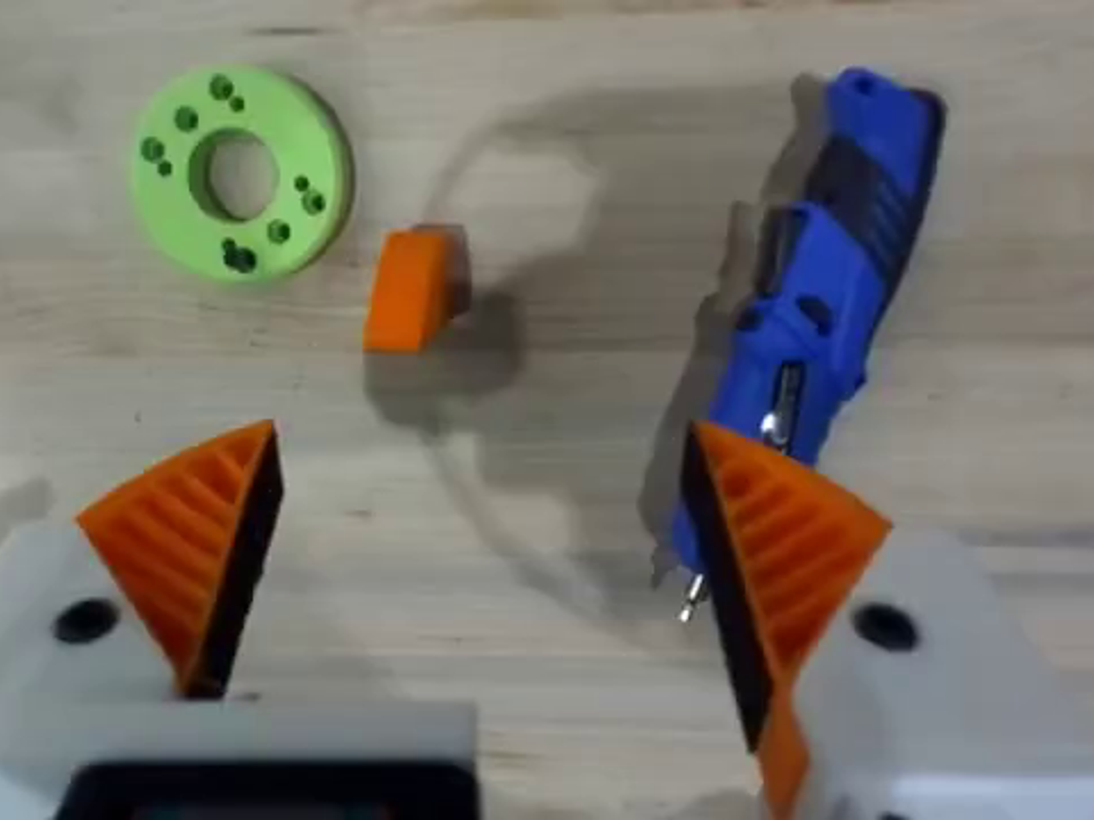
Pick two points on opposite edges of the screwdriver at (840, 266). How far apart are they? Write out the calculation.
Real size ≈ 5.3 cm
Endpoints: (759, 236), (896, 288)
Apparent size = sqrt((896 - 759)^2 + (288 - 236)^2) = 147 px
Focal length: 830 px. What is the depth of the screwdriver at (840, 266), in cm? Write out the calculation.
Distance = focal length * real size / apparent size = 830 * 5.3 / 147 = 29.9 cm
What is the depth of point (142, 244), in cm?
36.6
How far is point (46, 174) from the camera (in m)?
0.36
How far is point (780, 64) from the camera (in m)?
0.33
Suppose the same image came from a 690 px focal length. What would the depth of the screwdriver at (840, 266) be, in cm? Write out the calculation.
Distance = focal length * real size / apparent size = 690 * 5.3 / 147 = 24.9 cm
